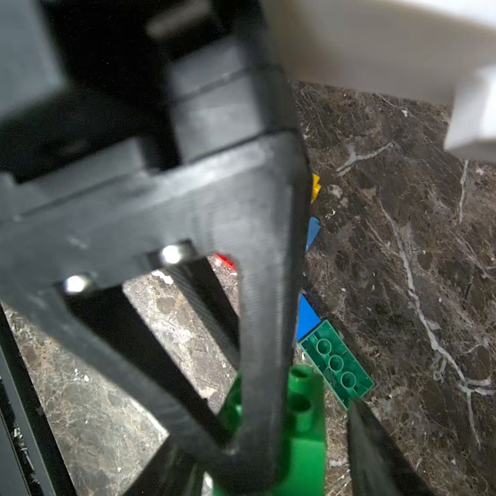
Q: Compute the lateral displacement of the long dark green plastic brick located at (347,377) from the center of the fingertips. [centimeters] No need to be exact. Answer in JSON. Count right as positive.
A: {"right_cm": 6}
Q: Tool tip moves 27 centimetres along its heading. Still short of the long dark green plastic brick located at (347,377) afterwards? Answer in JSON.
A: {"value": false}
